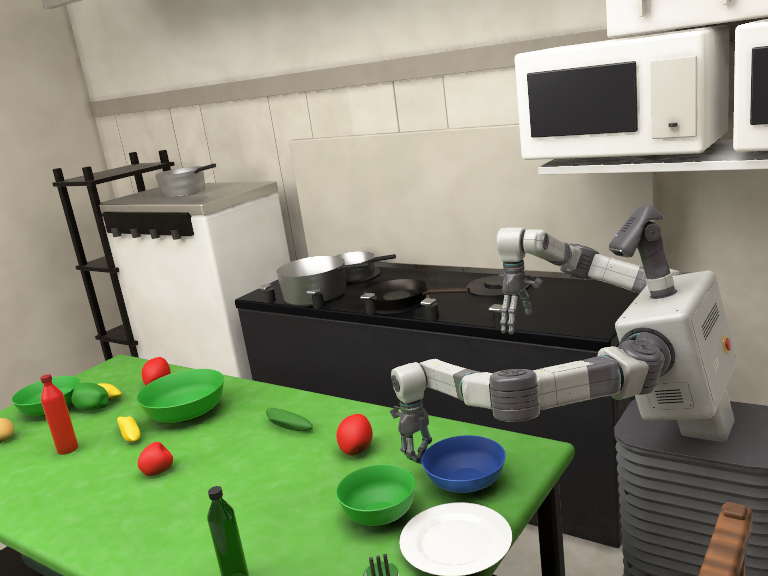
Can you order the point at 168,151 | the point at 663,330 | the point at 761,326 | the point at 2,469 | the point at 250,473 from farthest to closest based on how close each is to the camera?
the point at 168,151, the point at 761,326, the point at 2,469, the point at 250,473, the point at 663,330

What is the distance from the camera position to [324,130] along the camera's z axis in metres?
3.767

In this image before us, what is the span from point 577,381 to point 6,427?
1.977m

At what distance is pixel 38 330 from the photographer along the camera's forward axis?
4.615 meters

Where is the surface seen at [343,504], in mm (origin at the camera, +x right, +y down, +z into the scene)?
(-98, 522, 1706)

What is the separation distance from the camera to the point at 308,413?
92.98 inches

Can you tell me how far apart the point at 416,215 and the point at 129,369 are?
4.841ft

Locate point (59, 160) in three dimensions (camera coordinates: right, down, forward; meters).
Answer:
(-2.136, -0.839, 4.655)

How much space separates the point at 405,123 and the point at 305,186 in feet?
2.134

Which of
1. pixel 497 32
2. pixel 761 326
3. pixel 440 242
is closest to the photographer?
pixel 761 326

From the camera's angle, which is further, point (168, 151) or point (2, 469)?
point (168, 151)

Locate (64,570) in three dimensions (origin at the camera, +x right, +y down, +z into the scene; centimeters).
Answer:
(-79.7, 70.5, 176.4)

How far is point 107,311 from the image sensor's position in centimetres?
502.1

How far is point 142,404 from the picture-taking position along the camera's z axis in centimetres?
243.3

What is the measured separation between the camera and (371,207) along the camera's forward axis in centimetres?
355.0

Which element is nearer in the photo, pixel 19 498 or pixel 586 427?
pixel 19 498

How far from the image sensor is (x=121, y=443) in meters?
2.337

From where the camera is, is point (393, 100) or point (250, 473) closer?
point (250, 473)

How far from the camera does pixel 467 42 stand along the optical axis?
10.351ft

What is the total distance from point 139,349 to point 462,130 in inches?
91.23

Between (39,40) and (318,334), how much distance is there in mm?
2889

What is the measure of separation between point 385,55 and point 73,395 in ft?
6.786

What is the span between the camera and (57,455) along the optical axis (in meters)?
2.317
